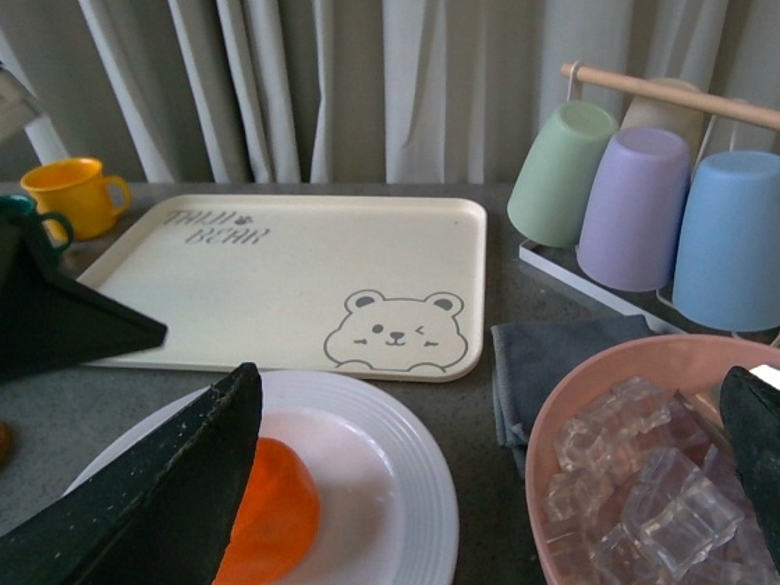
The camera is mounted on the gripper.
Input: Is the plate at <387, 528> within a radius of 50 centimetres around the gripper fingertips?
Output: Yes.
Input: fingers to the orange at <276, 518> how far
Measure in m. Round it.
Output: 0.22 metres in a straight line.
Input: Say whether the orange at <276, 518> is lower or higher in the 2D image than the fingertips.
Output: The orange at <276, 518> is lower in the 2D image.
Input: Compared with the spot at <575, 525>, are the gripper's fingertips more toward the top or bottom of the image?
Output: The gripper's fingertips are closer to the top edge than the spot at <575, 525>.
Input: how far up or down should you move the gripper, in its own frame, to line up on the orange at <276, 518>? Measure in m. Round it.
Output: Move the gripper 0.18 metres down.
